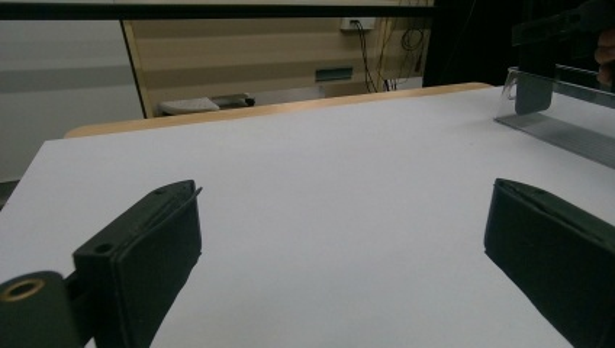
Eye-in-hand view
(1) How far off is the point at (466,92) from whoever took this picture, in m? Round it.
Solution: 0.58 metres
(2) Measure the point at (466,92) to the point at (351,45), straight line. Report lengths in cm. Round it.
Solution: 111 centimetres
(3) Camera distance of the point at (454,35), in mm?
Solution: 1405 millimetres
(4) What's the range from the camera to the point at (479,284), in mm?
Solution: 200 millimetres
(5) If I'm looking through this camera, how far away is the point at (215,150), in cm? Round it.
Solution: 35 centimetres
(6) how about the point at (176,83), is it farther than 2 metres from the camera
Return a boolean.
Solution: false
